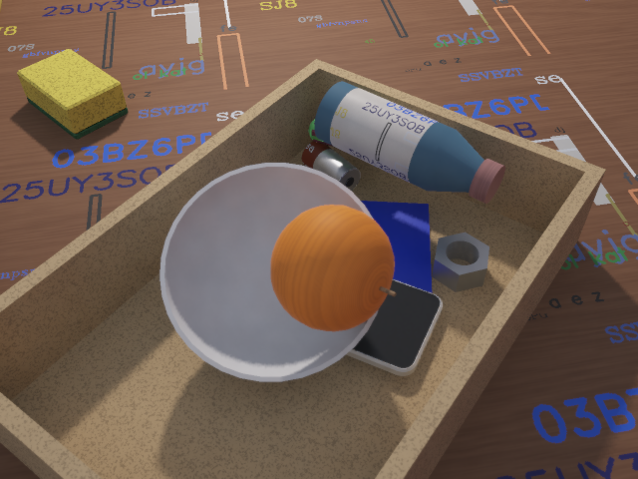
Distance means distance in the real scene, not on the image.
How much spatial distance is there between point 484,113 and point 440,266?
23.0cm

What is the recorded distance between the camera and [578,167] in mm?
480

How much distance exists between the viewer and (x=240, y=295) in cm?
46.2

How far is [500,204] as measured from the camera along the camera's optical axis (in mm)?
543

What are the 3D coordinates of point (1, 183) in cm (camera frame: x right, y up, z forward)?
(-28.4, 5.0, 59.0)

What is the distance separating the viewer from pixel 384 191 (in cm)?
57.2

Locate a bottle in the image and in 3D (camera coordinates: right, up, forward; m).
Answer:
[404, 143], at (0.062, 0.070, 0.482)

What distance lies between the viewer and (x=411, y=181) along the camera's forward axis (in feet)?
1.625

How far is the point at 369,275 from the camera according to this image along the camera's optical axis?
1.203ft

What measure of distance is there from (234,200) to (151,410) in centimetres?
15.0

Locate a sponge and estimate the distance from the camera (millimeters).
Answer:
[73,93], 622 millimeters

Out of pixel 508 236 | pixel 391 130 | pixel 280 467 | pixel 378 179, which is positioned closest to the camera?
pixel 280 467

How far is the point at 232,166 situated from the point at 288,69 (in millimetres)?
222

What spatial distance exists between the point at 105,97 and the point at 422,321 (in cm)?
37.6

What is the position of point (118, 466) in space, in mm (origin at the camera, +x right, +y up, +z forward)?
(-123, -139, 404)

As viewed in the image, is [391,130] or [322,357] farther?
[391,130]

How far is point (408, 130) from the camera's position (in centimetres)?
48.3

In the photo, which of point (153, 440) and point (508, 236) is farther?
point (508, 236)

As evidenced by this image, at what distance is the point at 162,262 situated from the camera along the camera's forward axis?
0.421m
